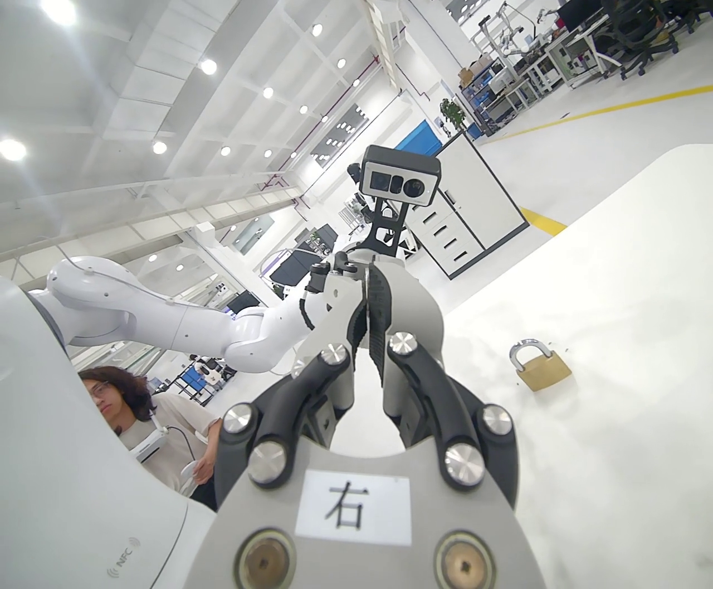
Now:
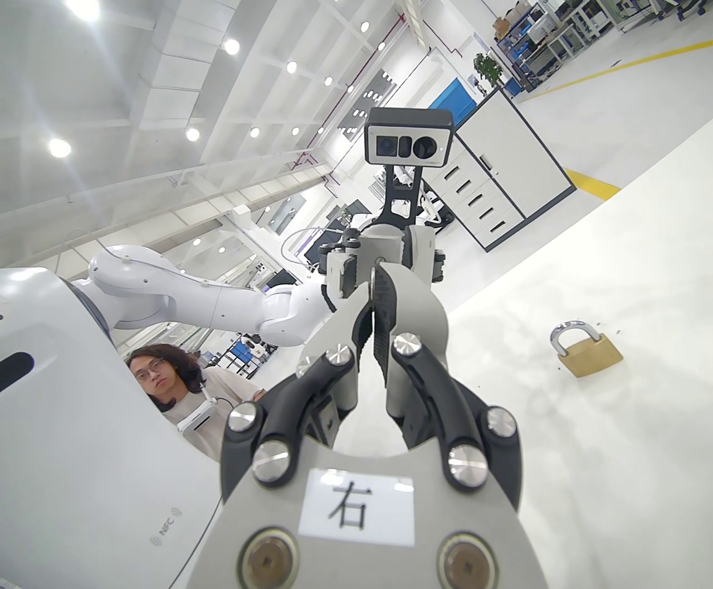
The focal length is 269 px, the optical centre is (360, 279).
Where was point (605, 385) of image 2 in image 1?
[558, 398]
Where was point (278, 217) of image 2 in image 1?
[243, 237]
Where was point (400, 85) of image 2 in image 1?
[372, 120]
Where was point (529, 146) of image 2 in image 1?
[487, 185]
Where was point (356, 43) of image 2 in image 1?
[332, 77]
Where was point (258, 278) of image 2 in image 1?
[217, 298]
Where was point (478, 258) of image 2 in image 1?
[443, 285]
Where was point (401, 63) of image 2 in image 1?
[374, 100]
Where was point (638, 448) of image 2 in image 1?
[589, 452]
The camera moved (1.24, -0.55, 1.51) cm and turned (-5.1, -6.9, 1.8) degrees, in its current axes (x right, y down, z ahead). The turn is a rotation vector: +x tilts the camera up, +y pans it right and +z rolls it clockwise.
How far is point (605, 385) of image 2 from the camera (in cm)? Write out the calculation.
In image 1: (558, 398)
Lens distortion: too large to triangulate
Depth ≈ 22.4 cm
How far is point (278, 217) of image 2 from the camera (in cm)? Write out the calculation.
In image 1: (243, 237)
Lens distortion: small
Corrected for the turn = (243, 237) rotated by (5.1, 6.9, -1.8) degrees = (277, 218)
Disparity in x = 277 − 278 = -1 px, too small to triangulate
Depth ≈ 571.4 cm
